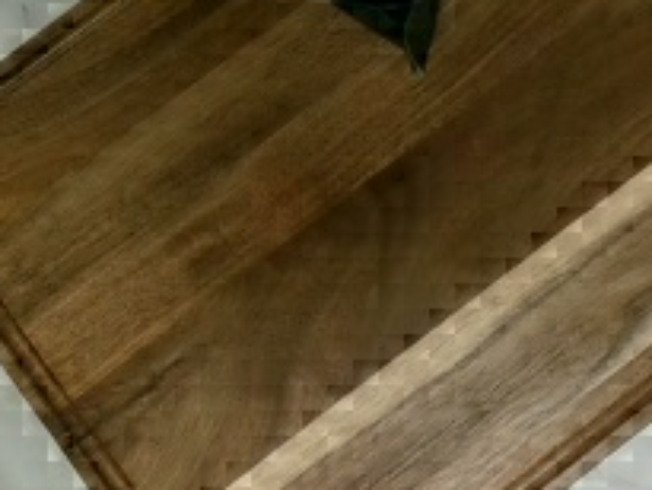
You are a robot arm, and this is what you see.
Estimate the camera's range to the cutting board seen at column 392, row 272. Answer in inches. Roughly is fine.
17 inches
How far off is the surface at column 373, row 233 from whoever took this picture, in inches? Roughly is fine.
17 inches
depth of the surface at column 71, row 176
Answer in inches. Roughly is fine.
18 inches
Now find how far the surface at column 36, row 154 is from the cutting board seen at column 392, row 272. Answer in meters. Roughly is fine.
0.17 meters
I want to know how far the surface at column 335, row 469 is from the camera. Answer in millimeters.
433 millimeters
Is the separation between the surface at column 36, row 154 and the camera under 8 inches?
No
